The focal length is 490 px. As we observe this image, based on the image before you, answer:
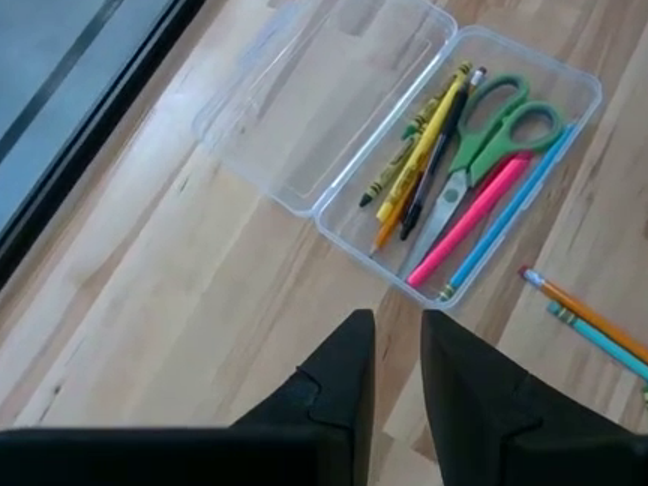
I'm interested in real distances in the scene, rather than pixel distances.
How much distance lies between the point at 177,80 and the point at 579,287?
1.349 ft

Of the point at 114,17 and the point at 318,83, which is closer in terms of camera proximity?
the point at 318,83

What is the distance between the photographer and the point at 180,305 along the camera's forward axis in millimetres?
409

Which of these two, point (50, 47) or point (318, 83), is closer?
point (318, 83)

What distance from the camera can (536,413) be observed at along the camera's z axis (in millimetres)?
60

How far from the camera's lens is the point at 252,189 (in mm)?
429

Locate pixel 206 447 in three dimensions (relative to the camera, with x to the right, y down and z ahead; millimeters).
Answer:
(-8, 15, 35)

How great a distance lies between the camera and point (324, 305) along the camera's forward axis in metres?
0.377

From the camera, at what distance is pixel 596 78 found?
38.0 centimetres

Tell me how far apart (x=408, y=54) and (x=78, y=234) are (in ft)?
1.122

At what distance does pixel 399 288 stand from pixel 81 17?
2.090 meters

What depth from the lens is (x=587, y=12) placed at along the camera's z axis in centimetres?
40.2

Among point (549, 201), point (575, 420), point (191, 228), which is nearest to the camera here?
point (575, 420)

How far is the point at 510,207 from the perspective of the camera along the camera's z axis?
0.360m

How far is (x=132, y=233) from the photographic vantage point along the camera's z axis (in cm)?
44.6

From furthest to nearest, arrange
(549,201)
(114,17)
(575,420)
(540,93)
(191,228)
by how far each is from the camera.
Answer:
(114,17) → (191,228) → (540,93) → (549,201) → (575,420)

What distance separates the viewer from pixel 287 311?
0.383 metres

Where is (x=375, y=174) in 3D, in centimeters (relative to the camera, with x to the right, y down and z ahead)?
(4.3, -5.6, 40.2)

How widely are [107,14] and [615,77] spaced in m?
2.023

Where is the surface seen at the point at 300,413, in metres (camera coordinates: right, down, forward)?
(-0.003, 0.022, 0.062)

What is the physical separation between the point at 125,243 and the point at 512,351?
337mm

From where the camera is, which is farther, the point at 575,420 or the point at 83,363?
the point at 83,363

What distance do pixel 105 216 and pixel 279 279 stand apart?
18.5cm
